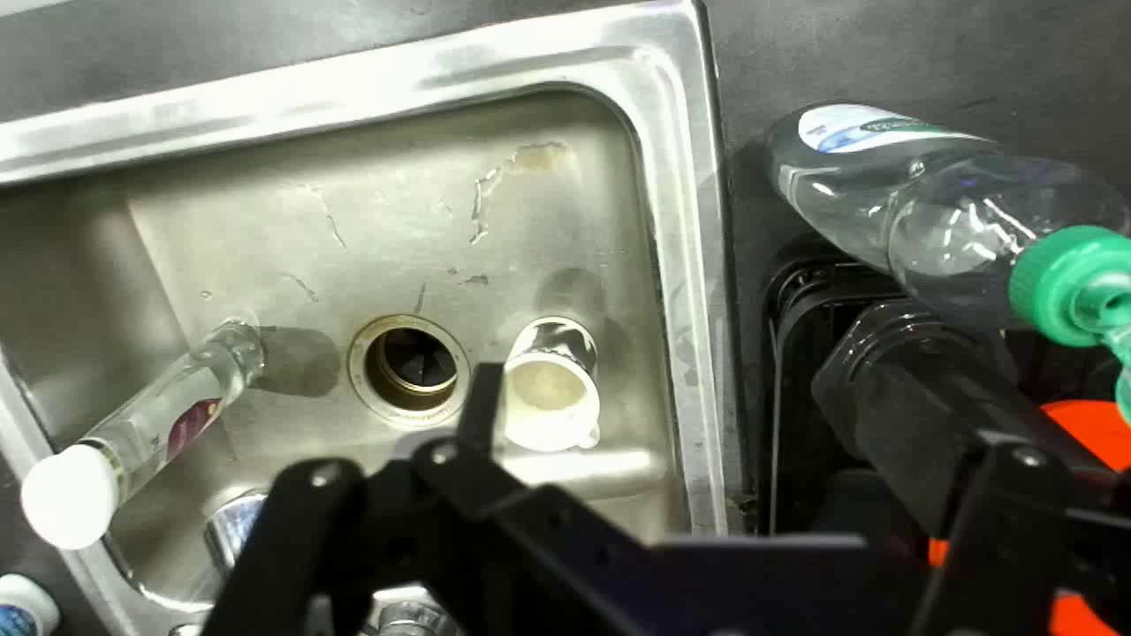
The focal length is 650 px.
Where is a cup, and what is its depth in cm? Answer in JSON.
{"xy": [551, 403], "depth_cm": 50.0}
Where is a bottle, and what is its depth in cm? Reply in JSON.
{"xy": [80, 482], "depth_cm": 39.1}
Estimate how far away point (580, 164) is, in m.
0.49
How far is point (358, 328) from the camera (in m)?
0.57
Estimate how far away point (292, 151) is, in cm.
50.1
